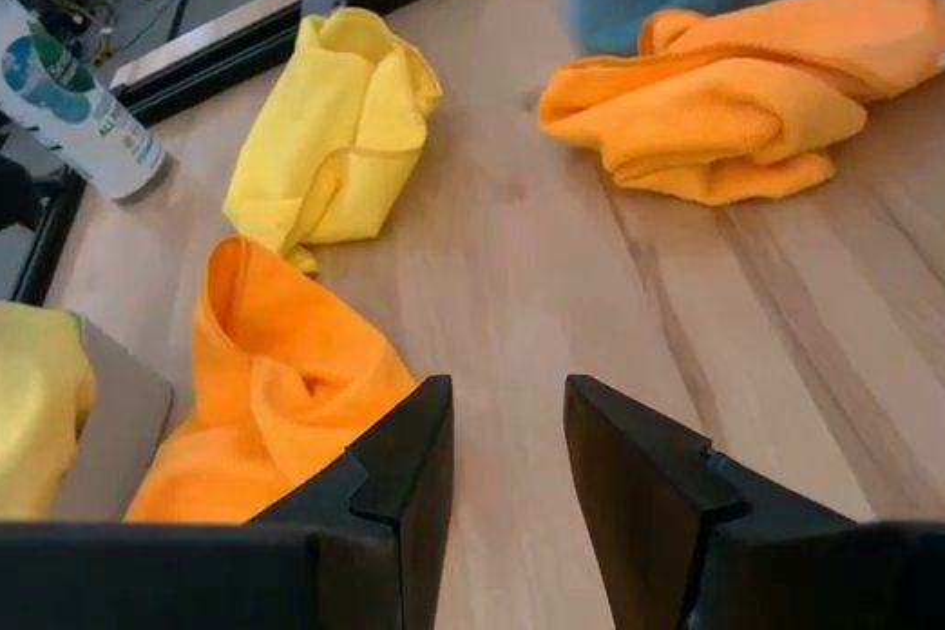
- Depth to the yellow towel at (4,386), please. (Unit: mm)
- Somewhere near 335 millimetres.
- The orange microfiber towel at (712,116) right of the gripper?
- yes
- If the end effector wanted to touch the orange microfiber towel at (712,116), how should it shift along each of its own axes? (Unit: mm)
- You'd move 116 millimetres to the right, 47 millimetres up and 209 millimetres forward.
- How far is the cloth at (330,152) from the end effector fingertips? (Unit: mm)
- About 337 millimetres from the cloth at (330,152).
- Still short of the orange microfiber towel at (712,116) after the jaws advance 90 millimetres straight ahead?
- yes
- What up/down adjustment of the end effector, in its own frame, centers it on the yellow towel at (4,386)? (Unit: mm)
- The up/down offset of the yellow towel at (4,386) from the tool axis, in the tool frame, is 101 millimetres down.
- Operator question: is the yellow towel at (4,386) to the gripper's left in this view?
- yes
